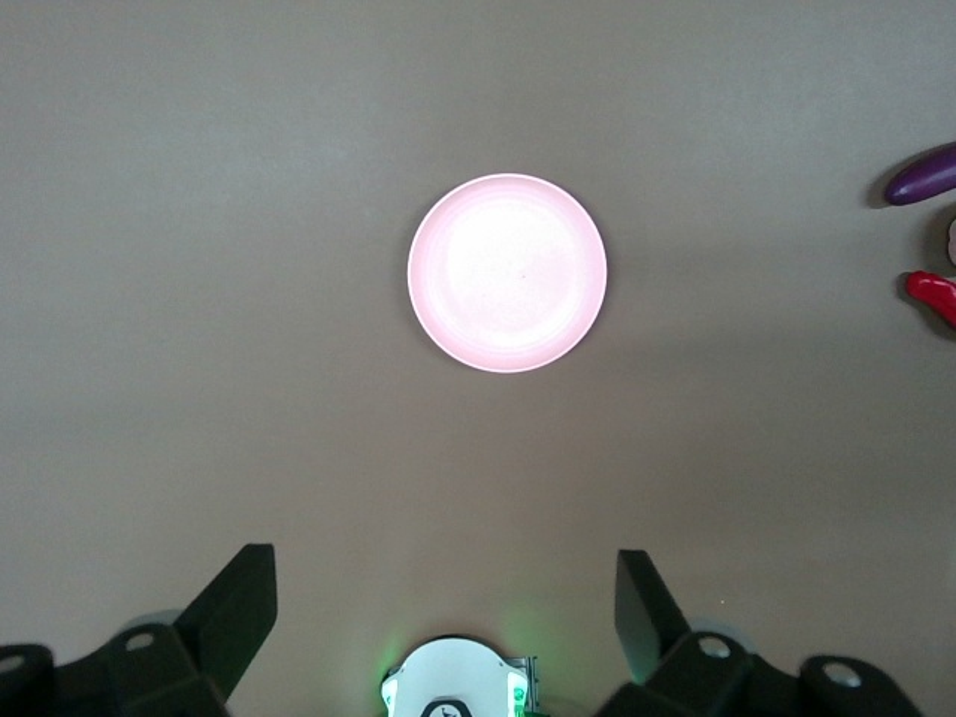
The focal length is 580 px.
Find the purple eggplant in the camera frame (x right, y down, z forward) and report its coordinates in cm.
42.3, -17.7, 54.5
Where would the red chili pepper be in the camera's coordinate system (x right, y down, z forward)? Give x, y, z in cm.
44.6, -7.7, 57.4
